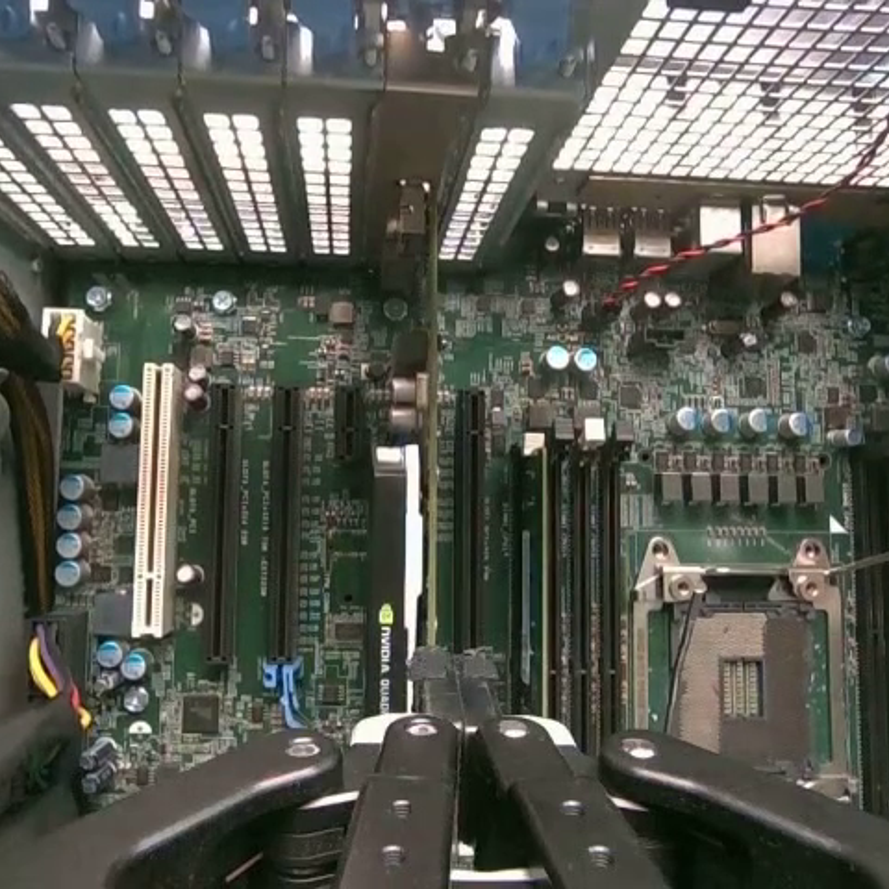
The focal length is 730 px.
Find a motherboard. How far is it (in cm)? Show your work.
Position in the image: (626, 528)
Opposite edges: (59, 527), (854, 519)
Size in pixels = √((854 − 59)² + (527 − 519)²) = 795 px
Physical size ≈ 27.3 cm
Depth = focal length × physical size / size in pixels = 730 × 27.3 / 795 = 25.1 cm
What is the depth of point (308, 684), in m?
0.238
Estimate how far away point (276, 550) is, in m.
0.240
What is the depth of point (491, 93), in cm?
15.0
